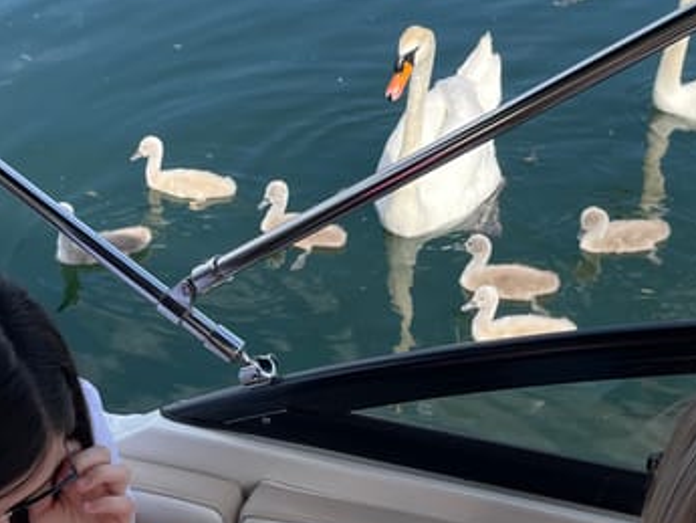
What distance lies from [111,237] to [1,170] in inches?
130

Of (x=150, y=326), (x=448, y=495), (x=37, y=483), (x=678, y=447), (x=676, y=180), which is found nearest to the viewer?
(x=678, y=447)

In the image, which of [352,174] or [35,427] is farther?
[352,174]

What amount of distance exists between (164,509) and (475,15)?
6.04 meters

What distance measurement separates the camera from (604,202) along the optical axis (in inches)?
219

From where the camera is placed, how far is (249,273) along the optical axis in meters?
4.89

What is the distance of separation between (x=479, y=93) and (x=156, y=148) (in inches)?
53.6

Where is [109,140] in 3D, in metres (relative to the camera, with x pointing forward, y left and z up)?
(6.12, 1.10, 0.56)

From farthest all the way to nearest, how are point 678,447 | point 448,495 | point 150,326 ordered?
point 150,326 → point 448,495 → point 678,447

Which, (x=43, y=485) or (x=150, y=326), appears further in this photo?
(x=150, y=326)

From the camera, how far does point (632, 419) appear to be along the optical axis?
4.99 ft

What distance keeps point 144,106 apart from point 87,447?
201 inches

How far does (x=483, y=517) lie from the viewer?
4.99 ft

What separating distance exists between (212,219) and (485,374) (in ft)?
12.5

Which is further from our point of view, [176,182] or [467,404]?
[176,182]

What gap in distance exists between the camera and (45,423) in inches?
49.0

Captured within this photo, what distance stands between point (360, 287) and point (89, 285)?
103cm

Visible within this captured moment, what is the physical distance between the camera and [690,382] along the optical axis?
1.50m

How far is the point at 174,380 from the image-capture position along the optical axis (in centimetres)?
452

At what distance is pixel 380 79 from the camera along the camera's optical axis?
6.56 m

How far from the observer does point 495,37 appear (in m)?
7.10

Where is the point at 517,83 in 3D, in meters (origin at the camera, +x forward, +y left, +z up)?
(6.71, -0.87, 0.91)

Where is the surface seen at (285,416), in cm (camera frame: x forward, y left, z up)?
(172, 8, -20)
